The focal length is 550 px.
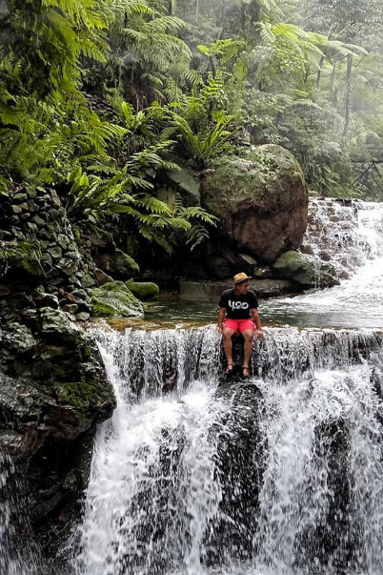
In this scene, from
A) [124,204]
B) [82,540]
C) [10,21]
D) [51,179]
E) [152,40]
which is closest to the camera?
[10,21]

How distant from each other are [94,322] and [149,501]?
2450mm

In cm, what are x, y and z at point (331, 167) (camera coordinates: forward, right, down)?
(2046, 493, -419)

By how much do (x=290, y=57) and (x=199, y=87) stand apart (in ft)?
10.5

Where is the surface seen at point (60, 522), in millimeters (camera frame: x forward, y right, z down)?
(5724, -1416, 2533)

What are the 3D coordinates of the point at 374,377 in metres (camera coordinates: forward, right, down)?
(7.13, 2.35, 1.16)

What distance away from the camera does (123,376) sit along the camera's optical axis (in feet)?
22.5

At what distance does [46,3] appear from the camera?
4.64 metres

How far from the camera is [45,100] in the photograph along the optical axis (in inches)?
214

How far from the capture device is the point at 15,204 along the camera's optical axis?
7.49 meters

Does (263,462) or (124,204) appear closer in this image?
(263,462)

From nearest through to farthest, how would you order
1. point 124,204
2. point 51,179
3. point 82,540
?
point 82,540 < point 51,179 < point 124,204

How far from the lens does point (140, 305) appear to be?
9.26 metres

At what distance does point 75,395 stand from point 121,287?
3660 mm

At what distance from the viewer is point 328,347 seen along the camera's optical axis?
23.6 ft

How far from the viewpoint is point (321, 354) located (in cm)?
717

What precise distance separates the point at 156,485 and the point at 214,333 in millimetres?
2123

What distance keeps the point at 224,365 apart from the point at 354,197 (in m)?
15.7

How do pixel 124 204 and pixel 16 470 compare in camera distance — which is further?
pixel 124 204

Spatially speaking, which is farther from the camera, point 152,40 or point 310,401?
point 152,40

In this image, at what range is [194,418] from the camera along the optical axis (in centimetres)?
657

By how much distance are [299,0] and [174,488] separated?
27357 mm

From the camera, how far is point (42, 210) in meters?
7.93
